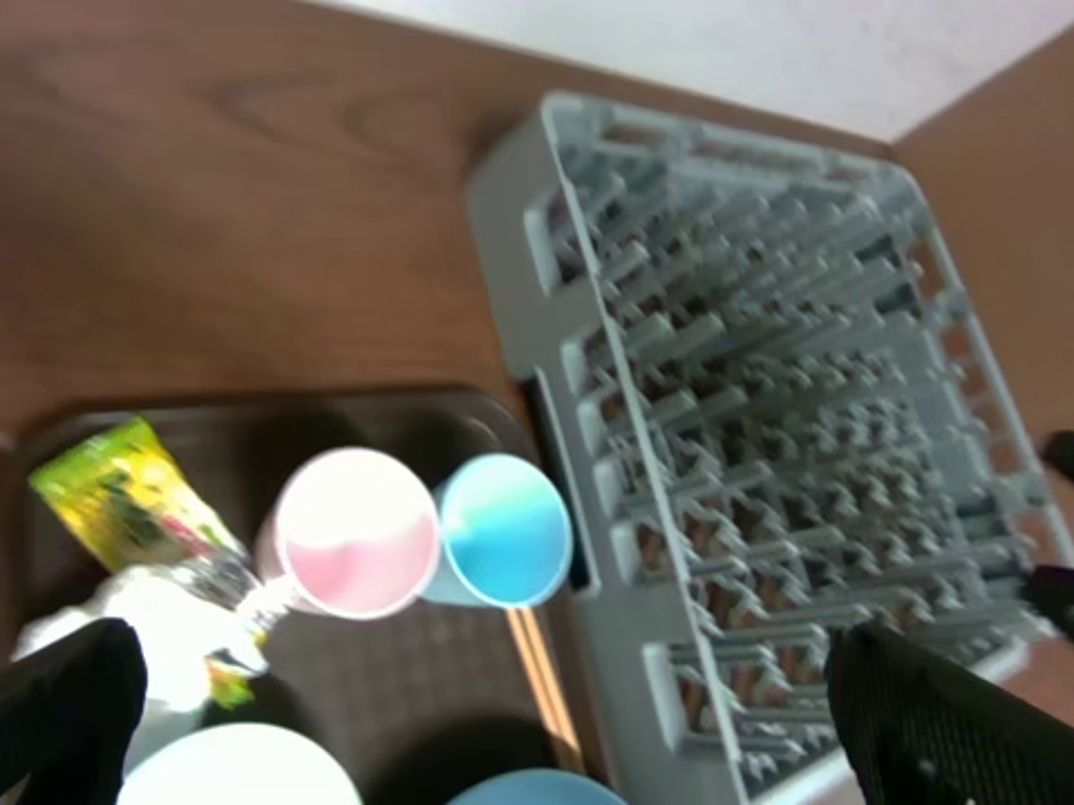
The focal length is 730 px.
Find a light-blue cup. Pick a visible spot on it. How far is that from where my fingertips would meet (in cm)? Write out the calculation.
Where the fingertips would meet: pixel (485, 660), depth ≈ 9.5 cm
Light-blue cup: pixel (500, 502), depth ≈ 39.9 cm
Forward = object depth - fingertip depth = 39.9 - 9.5 = 30.4 cm
Right of the fingertips ≈ 0.5 cm
Down from the fingertips ≈ 2.0 cm
Straight-line distance = √(forward² + right² + down²) = √(30.4² + 0.5² + 2.0²) = 30.5 cm
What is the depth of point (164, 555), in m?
0.350
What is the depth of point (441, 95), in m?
0.568
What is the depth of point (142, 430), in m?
0.358
